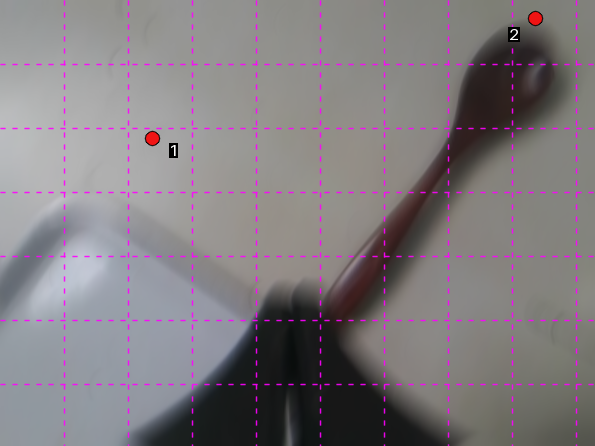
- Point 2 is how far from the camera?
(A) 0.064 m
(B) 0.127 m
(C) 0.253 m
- (C) 0.253 m
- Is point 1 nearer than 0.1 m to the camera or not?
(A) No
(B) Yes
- (A) No
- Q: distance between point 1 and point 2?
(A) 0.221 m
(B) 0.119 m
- (A) 0.221 m
